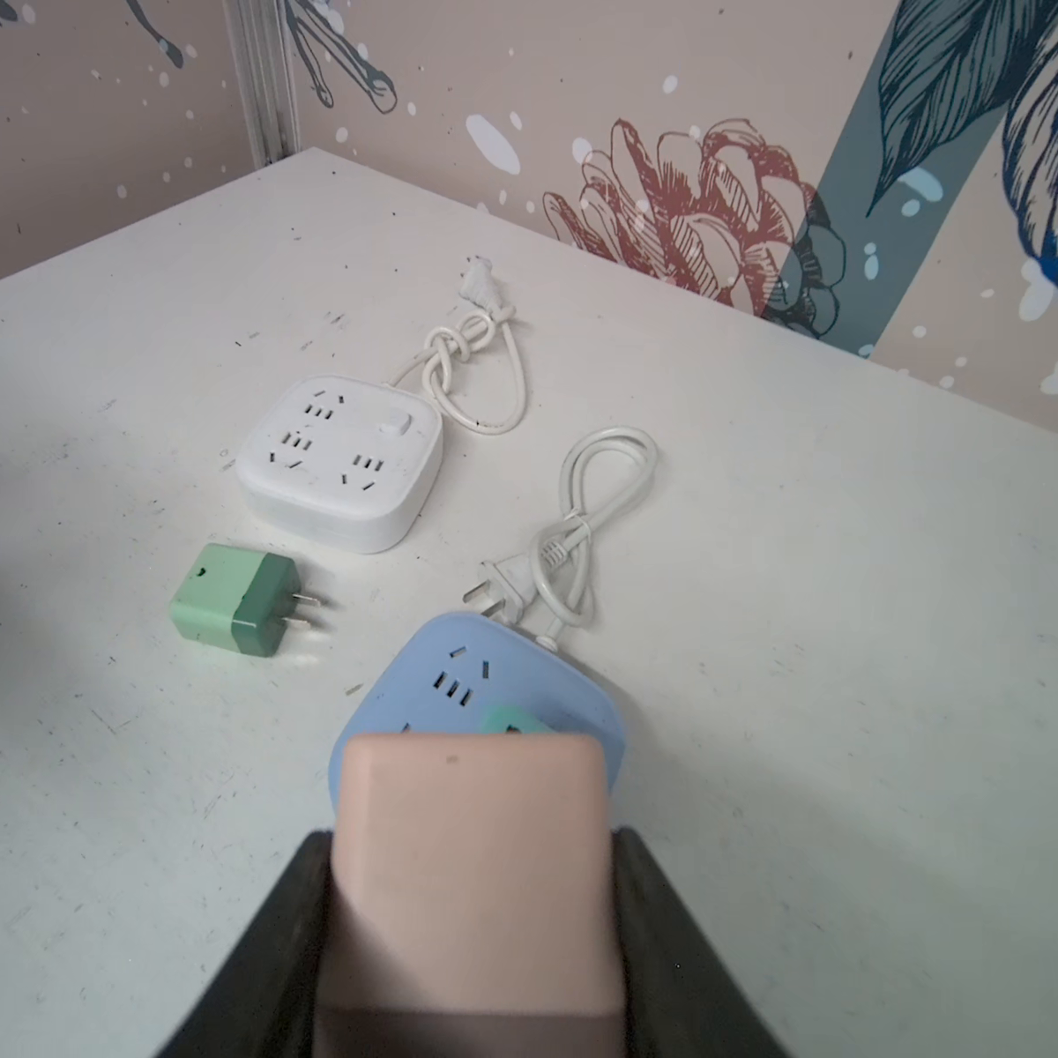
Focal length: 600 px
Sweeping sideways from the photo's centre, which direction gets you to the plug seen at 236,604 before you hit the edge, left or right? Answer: left
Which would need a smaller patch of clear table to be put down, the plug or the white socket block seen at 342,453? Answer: the plug
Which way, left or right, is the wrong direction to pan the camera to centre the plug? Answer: right
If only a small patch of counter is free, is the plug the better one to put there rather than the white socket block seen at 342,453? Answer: yes
